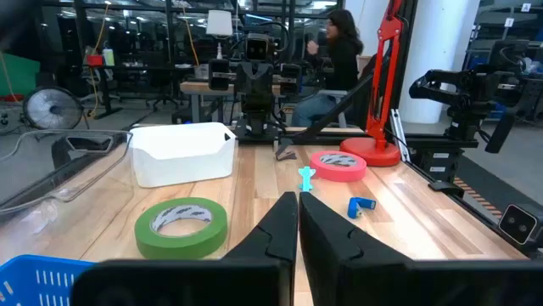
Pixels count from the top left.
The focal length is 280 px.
Prompt: How far must the fingertips go to be at the green tape roll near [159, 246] (mm)? Just the number.
Response: 269

Prompt: Side offset from my fingertips to the blue basket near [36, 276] (mm)?
Response: 226 to the left

Prompt: How far into the scene is the blue basket, counting from the camera (mm)? Just the number.
Response: 248

